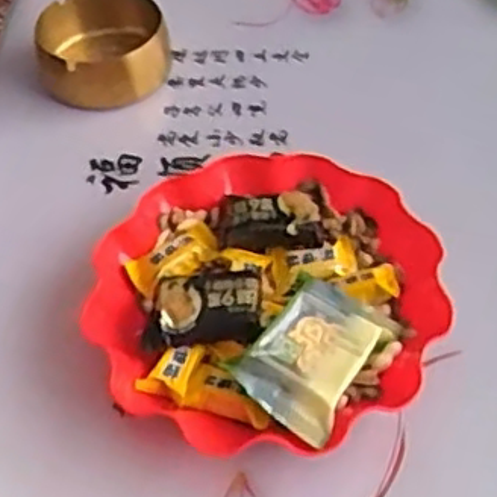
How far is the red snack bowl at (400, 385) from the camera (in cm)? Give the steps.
Edge pixels: (81, 306), (453, 303)
Physical size ≈ 25.6 cm
Size in the image = √((453 − 81)² + (306 − 303)²) = 372 px
Focal length ≈ 850 px
Depth = focal length × physical size ÷ size in the image = 850 × 25.6 ÷ 372 = 58.5 cm
